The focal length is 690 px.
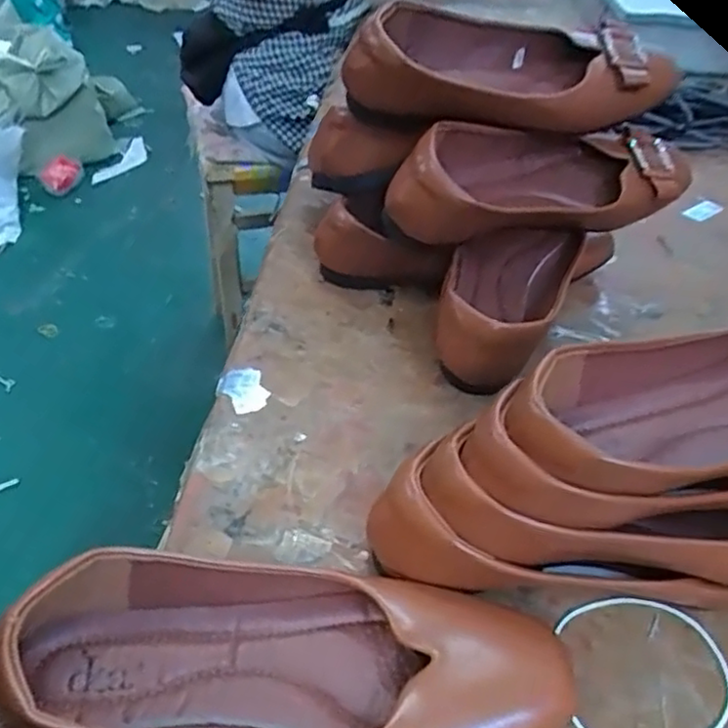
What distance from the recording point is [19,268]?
1.926 metres

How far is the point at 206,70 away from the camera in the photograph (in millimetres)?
1183

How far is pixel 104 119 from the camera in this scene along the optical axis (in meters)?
2.462

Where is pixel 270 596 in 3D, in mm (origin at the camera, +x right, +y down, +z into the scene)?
(-43, 109, 322)

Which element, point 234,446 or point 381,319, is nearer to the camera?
point 234,446

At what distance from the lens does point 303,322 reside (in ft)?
1.679

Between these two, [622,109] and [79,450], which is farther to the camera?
[79,450]

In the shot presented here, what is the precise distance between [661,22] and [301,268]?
1.861 feet

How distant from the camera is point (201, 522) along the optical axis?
0.370 m

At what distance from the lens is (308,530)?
37.1cm

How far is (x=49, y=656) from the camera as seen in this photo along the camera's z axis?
301 mm

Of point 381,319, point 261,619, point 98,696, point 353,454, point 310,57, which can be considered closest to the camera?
point 98,696

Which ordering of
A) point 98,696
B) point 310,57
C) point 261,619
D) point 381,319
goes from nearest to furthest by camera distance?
1. point 98,696
2. point 261,619
3. point 381,319
4. point 310,57

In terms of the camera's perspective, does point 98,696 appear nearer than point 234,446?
Yes

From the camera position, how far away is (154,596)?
31.4 cm

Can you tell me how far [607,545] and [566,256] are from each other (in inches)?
11.30

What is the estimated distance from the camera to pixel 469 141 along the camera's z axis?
0.474m

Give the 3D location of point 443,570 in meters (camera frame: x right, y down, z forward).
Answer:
(0.036, 0.094, 0.314)

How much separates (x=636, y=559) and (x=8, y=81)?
2.410 metres

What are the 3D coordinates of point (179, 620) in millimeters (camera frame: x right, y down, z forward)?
(-85, 118, 317)

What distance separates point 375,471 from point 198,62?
3.354 ft

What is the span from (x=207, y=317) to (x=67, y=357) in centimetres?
32.7

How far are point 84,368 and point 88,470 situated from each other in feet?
1.110
